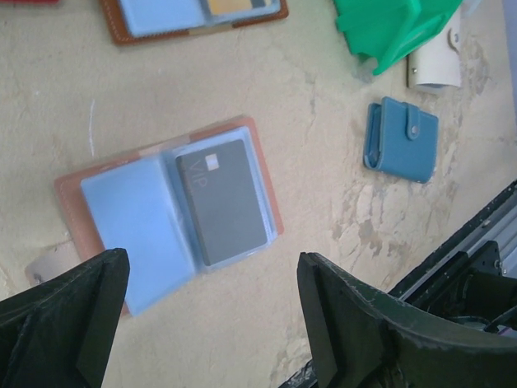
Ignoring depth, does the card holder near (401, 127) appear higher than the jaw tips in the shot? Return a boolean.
true
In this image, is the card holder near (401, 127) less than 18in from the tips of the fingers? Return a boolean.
true
